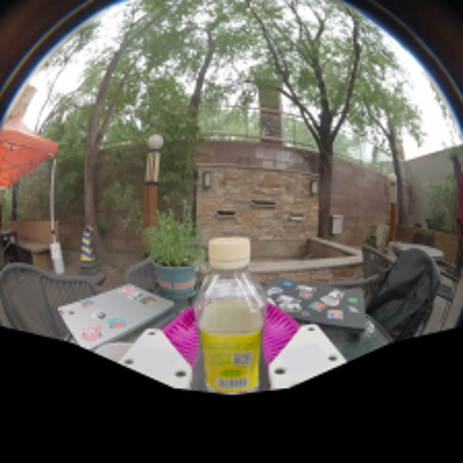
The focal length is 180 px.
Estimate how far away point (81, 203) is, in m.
2.25
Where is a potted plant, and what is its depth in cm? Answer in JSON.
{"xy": [176, 249], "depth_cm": 51.3}
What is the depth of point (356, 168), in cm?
316.1
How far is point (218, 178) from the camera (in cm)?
282.6
